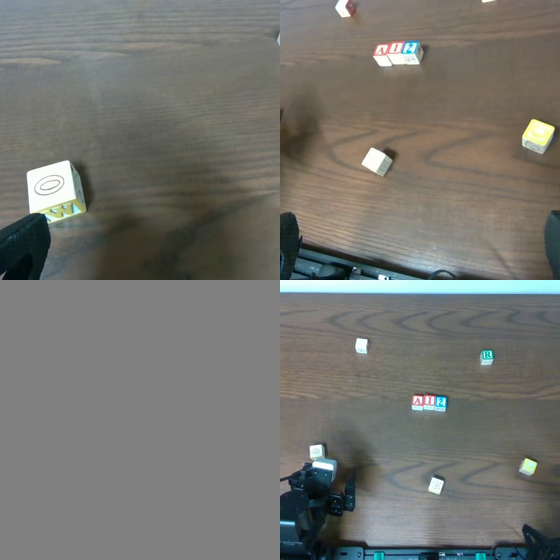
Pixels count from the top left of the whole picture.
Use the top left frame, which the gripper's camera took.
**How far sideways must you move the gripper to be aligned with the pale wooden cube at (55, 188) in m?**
0.072 m left

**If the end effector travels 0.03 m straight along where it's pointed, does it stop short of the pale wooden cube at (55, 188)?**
yes

